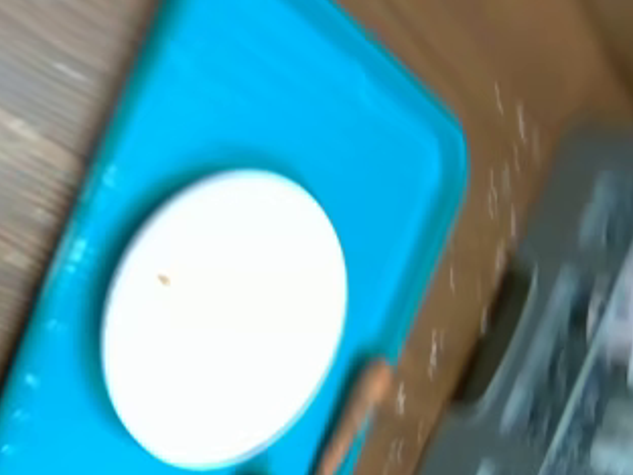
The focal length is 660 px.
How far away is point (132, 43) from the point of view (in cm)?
35.0

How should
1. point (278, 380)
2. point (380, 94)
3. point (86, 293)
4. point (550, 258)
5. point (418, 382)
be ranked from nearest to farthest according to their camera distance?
point (86, 293) < point (278, 380) < point (380, 94) < point (418, 382) < point (550, 258)

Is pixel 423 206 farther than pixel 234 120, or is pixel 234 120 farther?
pixel 423 206

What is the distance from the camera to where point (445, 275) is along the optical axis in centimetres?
59.7

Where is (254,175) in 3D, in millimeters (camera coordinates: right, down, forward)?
(-39, -38, 408)

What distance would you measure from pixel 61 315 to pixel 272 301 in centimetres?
14.8

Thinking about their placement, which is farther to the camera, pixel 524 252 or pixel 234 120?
pixel 524 252

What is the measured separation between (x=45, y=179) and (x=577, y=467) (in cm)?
74.9

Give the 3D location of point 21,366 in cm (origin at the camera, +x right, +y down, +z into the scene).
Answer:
(-15.6, 6.8, 33.0)

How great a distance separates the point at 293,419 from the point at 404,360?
0.134 meters

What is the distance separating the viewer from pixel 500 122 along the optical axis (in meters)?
0.610

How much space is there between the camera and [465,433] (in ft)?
2.031

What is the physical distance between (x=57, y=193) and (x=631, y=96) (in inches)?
26.30

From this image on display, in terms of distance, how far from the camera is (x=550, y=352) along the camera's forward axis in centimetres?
61.2

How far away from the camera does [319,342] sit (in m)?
0.479

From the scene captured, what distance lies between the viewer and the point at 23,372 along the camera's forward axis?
332 mm

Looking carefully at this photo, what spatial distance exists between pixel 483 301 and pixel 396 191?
0.187 meters

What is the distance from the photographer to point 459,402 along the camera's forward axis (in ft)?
2.083

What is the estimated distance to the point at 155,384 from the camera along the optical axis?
0.385 meters

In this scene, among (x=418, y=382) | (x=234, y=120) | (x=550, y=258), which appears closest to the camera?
(x=234, y=120)

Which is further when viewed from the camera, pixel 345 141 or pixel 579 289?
pixel 579 289

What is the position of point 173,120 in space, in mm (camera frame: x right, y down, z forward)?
(-82, -66, 372)

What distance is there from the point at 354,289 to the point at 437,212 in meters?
0.103
